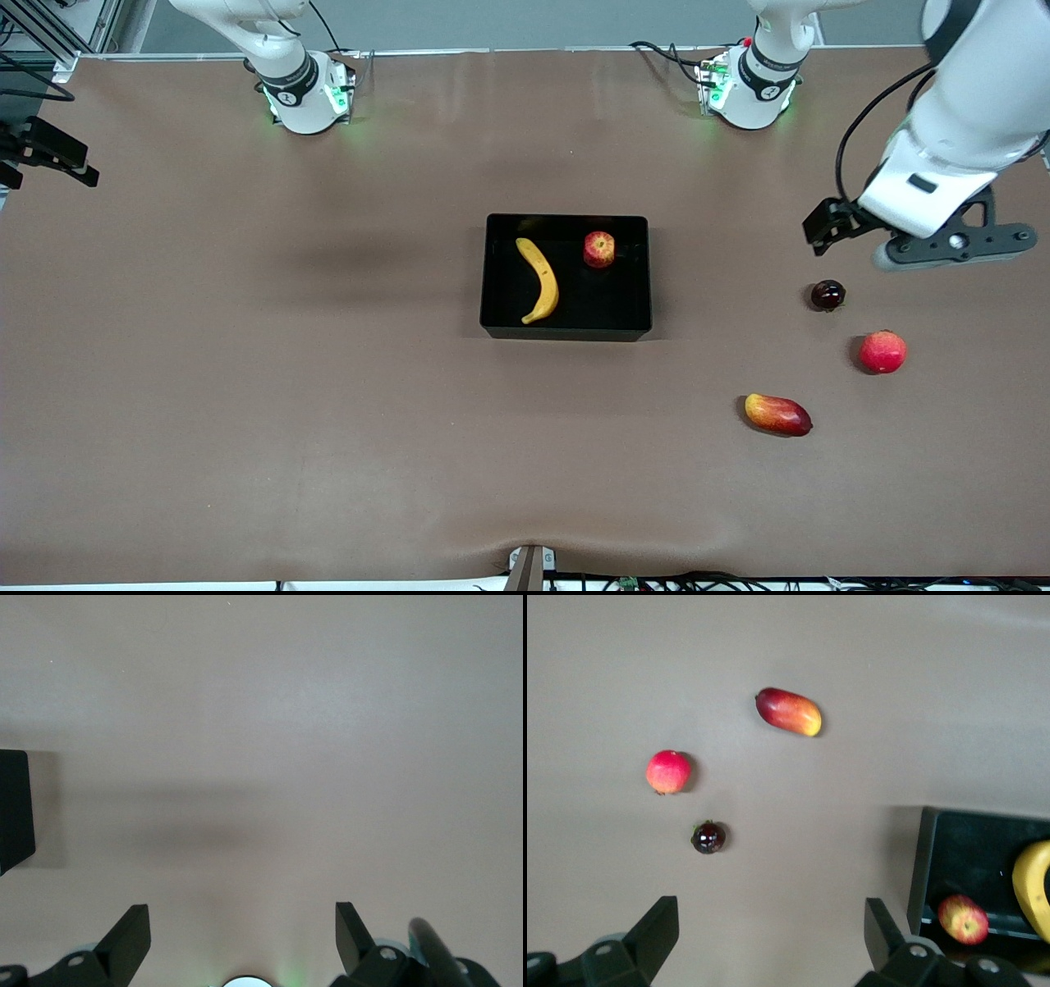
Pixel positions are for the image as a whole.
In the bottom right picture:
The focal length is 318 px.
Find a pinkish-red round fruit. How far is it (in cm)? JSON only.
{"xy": [668, 771], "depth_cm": 55.5}
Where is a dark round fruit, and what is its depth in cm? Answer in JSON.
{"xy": [708, 839], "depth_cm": 58.2}
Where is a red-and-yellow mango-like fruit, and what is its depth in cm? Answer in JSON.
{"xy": [788, 712], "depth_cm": 52.8}
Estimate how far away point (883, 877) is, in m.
0.596
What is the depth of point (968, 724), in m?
0.544
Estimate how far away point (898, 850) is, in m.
0.586
